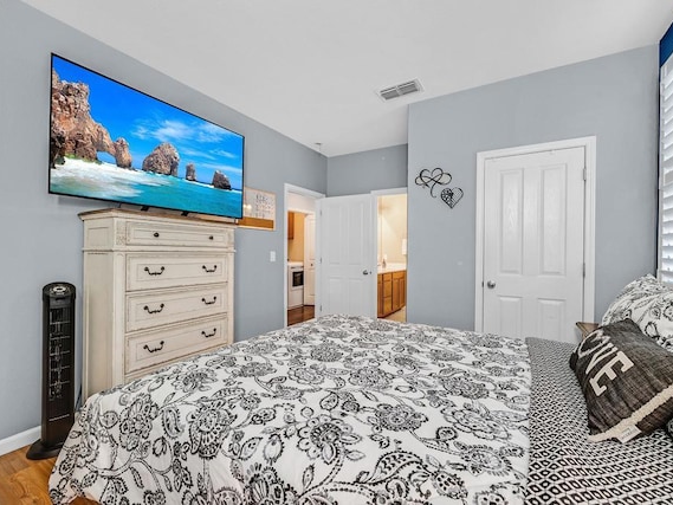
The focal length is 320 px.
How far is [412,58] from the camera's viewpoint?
99.2 inches

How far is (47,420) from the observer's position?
74.4 inches

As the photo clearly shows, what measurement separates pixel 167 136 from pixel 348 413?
255cm

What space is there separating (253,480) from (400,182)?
4057 millimetres

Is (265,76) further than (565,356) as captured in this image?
Yes

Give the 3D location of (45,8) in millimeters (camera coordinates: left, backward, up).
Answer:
(1803, -2022, 1512)

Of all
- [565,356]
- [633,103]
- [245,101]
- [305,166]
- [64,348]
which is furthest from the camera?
[305,166]

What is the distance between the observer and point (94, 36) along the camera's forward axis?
2283 millimetres

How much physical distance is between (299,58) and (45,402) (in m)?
2.83

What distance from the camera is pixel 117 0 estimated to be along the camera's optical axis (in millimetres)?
1957

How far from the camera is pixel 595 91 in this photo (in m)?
2.55

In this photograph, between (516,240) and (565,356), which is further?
(516,240)

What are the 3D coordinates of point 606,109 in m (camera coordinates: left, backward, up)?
(-2.12, -2.52, 1.12)

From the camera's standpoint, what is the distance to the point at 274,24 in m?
2.15

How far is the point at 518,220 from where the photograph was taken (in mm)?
2823

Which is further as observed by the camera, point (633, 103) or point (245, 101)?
point (245, 101)

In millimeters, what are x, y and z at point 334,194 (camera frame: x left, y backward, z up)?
(34, -4957, 892)

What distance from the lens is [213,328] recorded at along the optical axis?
103 inches

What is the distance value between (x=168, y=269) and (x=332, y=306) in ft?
9.15

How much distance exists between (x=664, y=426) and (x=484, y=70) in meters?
2.72

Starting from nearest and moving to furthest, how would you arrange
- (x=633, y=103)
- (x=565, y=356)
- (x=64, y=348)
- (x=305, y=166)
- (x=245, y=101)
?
(x=565, y=356) → (x=64, y=348) → (x=633, y=103) → (x=245, y=101) → (x=305, y=166)

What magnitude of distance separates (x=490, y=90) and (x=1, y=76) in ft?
11.5

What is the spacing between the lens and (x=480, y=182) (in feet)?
9.67
